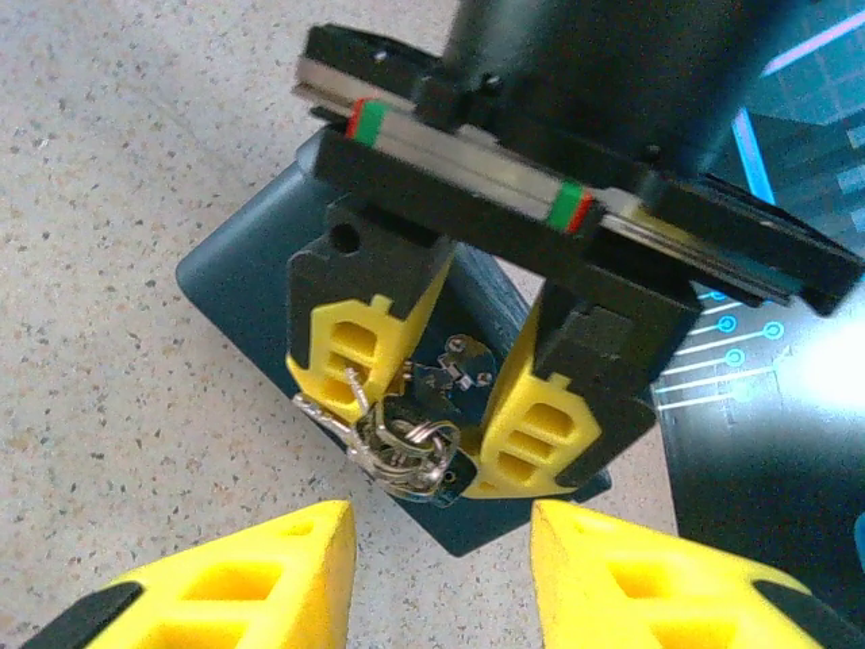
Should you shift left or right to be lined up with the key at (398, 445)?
left
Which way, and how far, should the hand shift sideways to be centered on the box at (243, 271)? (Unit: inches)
2.5 in left
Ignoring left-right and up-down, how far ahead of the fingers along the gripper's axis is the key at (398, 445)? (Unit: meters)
roughly 0.034 m
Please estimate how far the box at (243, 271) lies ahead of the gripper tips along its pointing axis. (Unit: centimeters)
roughly 9.6 cm
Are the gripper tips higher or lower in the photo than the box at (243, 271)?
lower
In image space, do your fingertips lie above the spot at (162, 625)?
yes
